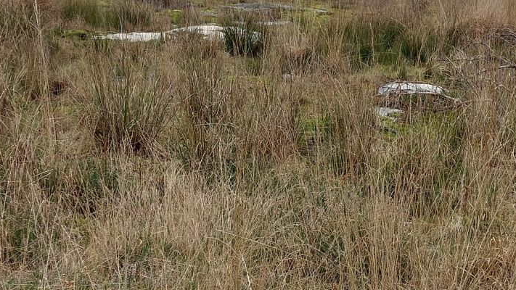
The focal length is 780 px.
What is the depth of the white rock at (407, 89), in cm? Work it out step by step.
Edges: (377, 89), (445, 89)
Actual span ≈ 31.2 cm
Span in the image = 445 − 377 = 68 px
Distance from the camera = focal length × actual span / span in the image = 780 × 31.2 / 68 = 357.9 cm
